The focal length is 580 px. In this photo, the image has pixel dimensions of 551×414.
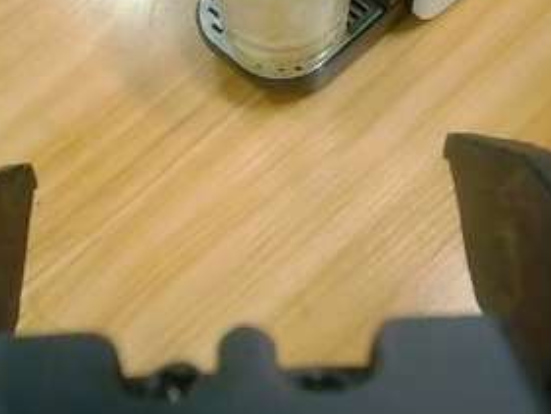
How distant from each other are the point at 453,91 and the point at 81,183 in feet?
0.663

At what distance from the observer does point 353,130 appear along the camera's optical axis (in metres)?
0.306

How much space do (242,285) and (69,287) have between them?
8.5 cm

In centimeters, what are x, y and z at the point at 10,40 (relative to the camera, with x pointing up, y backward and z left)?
(10.0, -34.0, 15.8)

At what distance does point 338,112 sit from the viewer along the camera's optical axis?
0.310 meters

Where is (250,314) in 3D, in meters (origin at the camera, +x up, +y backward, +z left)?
(-0.051, -0.272, 0.012)

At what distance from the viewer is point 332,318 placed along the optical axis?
27.0 cm

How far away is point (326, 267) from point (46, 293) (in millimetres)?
138

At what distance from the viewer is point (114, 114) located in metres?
0.316

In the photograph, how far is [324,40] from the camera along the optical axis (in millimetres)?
286

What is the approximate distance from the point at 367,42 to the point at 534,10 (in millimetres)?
97

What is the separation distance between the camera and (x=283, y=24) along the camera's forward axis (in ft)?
0.870

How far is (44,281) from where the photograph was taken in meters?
0.283

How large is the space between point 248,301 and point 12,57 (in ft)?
0.665

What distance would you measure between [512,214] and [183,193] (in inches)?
8.44

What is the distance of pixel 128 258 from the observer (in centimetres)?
28.5

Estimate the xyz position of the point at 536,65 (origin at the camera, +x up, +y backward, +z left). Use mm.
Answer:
(74, -315, -137)

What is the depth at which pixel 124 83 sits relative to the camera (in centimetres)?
32.4
